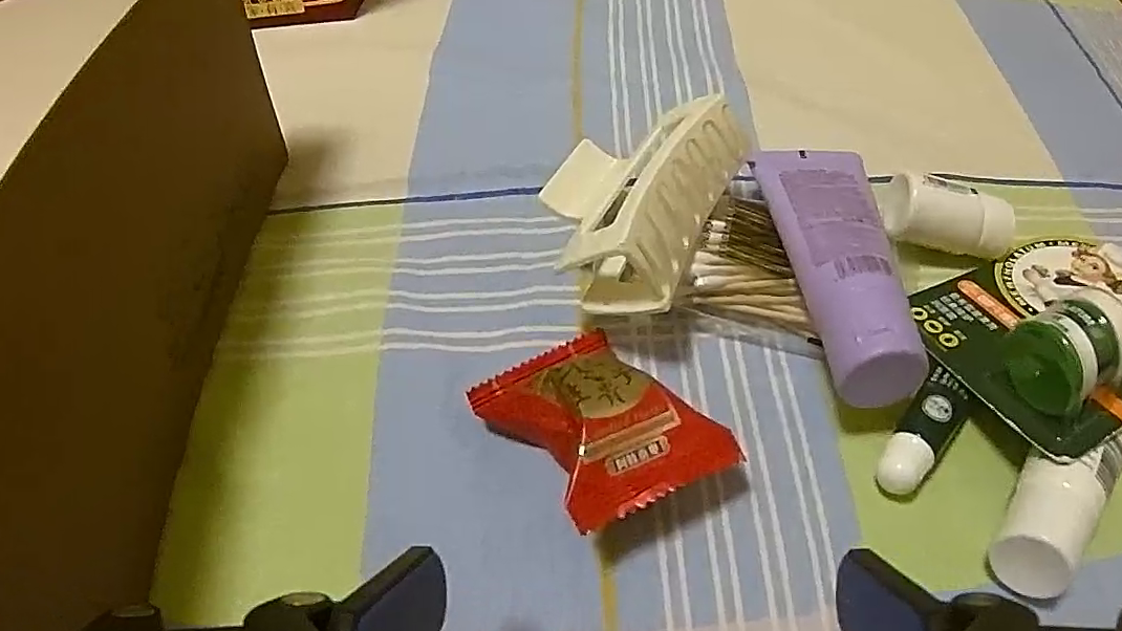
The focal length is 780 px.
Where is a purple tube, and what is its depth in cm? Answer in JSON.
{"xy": [843, 274], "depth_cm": 23.1}
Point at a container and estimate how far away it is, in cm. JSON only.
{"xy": [83, 330], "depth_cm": 17.0}
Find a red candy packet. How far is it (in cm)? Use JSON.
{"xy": [608, 430], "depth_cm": 20.6}
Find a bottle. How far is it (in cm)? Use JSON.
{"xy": [1048, 342], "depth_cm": 21.2}
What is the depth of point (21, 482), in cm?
14.2
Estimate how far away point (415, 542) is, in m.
0.217
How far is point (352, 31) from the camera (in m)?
0.365
